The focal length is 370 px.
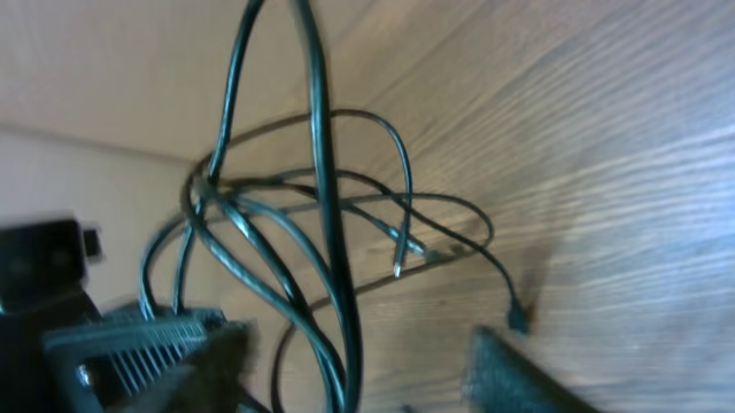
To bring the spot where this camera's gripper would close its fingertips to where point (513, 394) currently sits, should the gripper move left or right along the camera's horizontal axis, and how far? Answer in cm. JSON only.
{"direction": "right", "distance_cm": 2.7}

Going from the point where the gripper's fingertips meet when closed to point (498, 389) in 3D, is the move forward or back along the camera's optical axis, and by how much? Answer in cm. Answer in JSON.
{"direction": "back", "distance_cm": 2.1}

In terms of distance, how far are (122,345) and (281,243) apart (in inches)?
22.69

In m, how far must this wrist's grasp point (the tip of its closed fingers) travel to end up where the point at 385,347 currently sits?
0.414

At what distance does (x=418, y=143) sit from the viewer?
1.535 feet

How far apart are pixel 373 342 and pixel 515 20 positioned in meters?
0.415

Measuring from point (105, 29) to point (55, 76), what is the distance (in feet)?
0.627

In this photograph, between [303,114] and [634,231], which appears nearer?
[634,231]

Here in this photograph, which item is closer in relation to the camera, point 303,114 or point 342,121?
point 342,121

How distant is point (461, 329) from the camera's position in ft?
1.283

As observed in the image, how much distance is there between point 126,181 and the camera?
0.962 m

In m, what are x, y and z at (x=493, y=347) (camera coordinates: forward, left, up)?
(0.079, -0.027, -0.030)

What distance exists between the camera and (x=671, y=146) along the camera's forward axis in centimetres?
26.5

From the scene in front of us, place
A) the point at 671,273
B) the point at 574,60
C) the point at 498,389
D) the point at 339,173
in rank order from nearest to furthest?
the point at 498,389, the point at 671,273, the point at 574,60, the point at 339,173

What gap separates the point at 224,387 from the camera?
74mm

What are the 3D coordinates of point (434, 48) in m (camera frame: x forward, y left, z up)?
(0.463, -0.087, 0.194)

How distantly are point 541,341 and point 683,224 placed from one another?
14.3cm

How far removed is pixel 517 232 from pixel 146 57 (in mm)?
692

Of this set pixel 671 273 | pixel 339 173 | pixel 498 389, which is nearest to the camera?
pixel 498 389

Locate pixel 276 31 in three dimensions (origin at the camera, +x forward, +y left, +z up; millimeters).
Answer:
(635, 151, 296)

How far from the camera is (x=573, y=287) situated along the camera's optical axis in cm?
30.8

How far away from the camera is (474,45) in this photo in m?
0.413

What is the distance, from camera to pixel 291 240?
71.4 cm

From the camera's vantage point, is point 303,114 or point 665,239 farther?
point 303,114

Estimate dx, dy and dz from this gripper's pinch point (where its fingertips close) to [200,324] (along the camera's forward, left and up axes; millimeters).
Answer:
(74, 74, -19)

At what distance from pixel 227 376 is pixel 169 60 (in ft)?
2.462

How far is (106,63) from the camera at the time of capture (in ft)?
2.218
